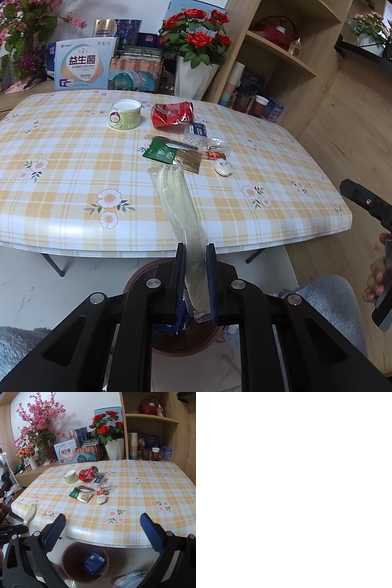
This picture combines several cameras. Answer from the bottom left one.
Question: Tell me the distance from the viewpoint to the point at (93,566). (Unit: centimetres)
Answer: 45.8 cm

Question: What distance separates the point at (120,438) from the camera in centimetres?
Answer: 60.3 cm

Question: Is the point at (101,505) more than 20 cm from where the picture was taken?
Answer: yes

Question: How far do you reckon the point at (113,475) is from the point at (177,472) in centimetres?
Answer: 43.6 cm

Question: Depth comparison between the point at (177,472) and the point at (107,563): which is farther?
Answer: the point at (177,472)

Question: Using depth, how far is the point at (107,563) from the point at (93,566) in centimetres?
Answer: 20.6 cm

